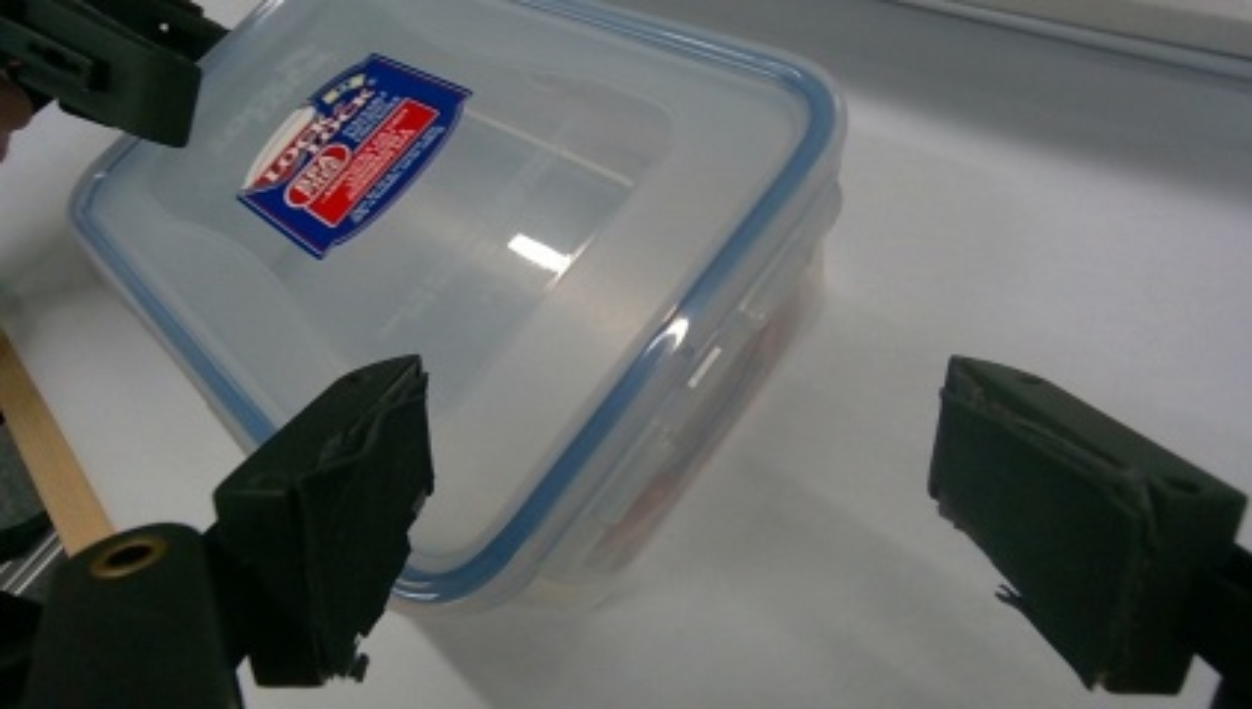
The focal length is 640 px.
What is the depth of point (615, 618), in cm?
15.2
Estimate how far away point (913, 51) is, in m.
0.20
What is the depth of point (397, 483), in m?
0.08
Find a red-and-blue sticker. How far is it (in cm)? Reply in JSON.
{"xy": [358, 140], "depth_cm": 15.5}
